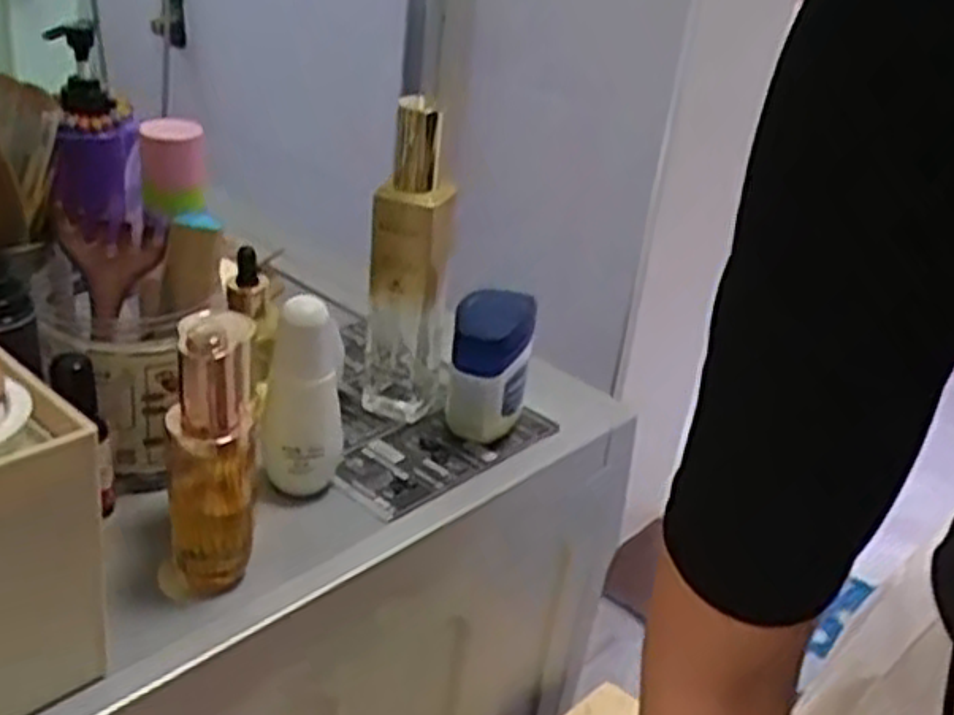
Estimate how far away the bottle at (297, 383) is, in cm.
53.9
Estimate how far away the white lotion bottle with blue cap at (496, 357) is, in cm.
62.1
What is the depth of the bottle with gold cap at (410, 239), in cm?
61.3
